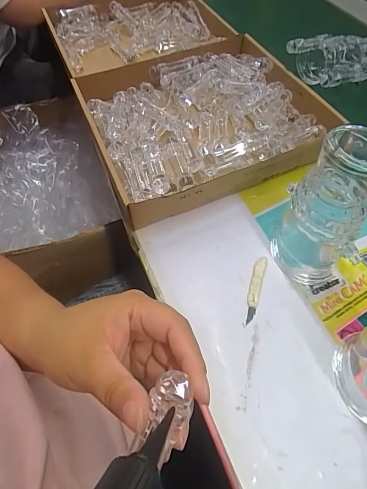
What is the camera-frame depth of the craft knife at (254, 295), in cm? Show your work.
Edges: (262, 256), (246, 326)
Physical size parallel to the image plane: about 7.9 cm
Size in pixels = sqrt((262 - 246)^2 + (326 - 256)^2) = 72 px
Focal length: about 340 px
Depth = focal length * physical size / size in pixels = 340 * 7.9 / 72 = 37.3 cm
